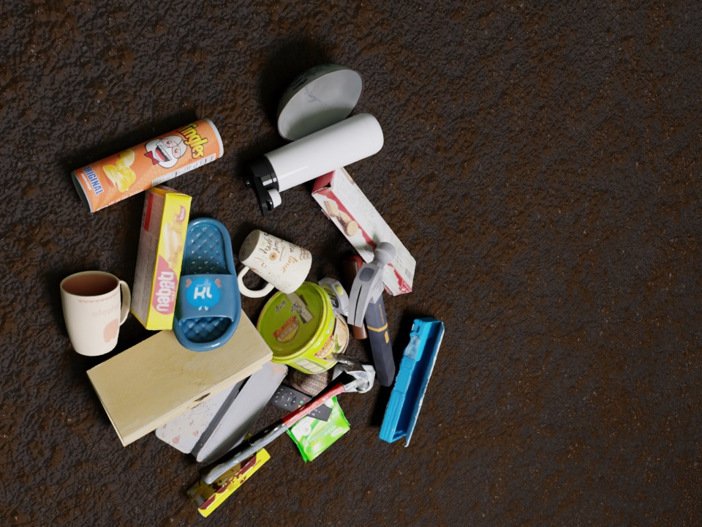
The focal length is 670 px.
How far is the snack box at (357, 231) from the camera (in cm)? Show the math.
Edges: (322, 175), (411, 291)
Physical span parallel to the image plane ≈ 25.3 cm
Apparent span = √((411 − 322)² + (291 − 175)²) = 146 px
Depth = focal length × physical span ÷ apparent span = 670 × 25.3 ÷ 146 = 116.1 cm
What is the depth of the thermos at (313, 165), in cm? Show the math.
Edges: (253, 190), (377, 120)
Physical span parallel to the image plane ≈ 22.4 cm
Apparent span = √((377 − 253)² + (190 − 120)²) = 142 px
Depth = focal length × physical span ÷ apparent span = 670 × 22.4 ÷ 142 = 105.7 cm
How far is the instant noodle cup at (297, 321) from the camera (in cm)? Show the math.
Edges: (279, 292), (318, 373)
Physical span parallel to the image plane ≈ 15.0 cm
Apparent span = √((318 − 279)² + (373 − 292)²) = 90 px
Depth = focal length × physical span ÷ apparent span = 670 × 15.0 ÷ 90 = 111.7 cm
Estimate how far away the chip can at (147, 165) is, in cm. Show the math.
Edges: (77, 192), (219, 132)
Physical span parallel to the image plane ≈ 22.1 cm
Apparent span = √((219 − 77)² + (192 − 132)²) = 154 px
Depth = focal length × physical span ÷ apparent span = 670 × 22.1 ÷ 154 = 96.1 cm
